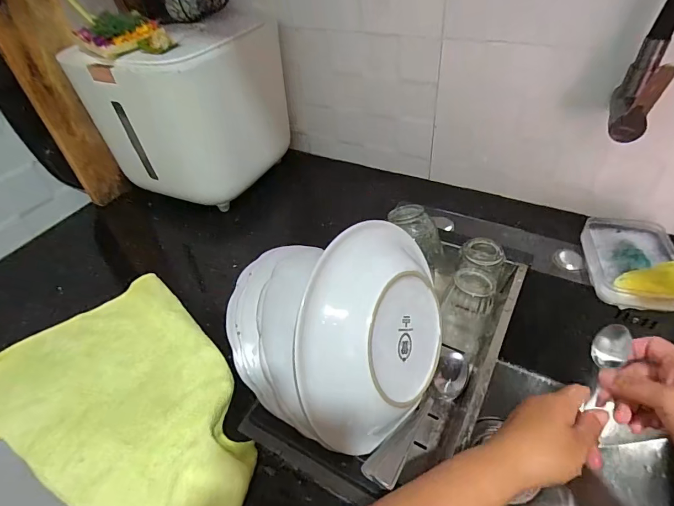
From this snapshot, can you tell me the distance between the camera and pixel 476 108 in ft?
1.89

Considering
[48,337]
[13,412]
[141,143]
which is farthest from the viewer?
[141,143]

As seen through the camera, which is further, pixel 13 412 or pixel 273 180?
pixel 273 180

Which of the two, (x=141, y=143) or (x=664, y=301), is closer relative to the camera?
(x=664, y=301)

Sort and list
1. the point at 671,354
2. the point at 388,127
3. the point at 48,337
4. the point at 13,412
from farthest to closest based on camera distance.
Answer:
the point at 388,127, the point at 48,337, the point at 13,412, the point at 671,354

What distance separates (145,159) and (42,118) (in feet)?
0.55

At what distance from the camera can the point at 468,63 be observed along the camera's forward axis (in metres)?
0.54

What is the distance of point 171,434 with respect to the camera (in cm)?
39.9

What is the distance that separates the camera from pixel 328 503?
13.57 inches

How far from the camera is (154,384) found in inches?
17.50

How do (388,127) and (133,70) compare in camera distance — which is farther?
(388,127)

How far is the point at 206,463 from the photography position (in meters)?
0.37

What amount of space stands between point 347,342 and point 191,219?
436 millimetres

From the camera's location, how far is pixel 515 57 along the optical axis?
1.688 ft

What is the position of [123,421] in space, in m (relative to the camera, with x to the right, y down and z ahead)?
(-0.225, 0.177, 0.416)

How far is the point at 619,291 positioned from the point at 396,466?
0.33m

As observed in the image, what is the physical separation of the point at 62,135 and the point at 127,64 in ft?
0.69

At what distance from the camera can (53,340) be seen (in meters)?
0.50

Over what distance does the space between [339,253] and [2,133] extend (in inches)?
27.28

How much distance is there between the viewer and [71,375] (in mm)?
464

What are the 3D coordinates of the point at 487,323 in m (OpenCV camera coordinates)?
(0.201, 0.094, 0.520)

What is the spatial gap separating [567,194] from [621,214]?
7.4 centimetres

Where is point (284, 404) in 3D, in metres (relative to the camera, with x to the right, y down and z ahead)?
(-0.045, 0.130, 0.339)
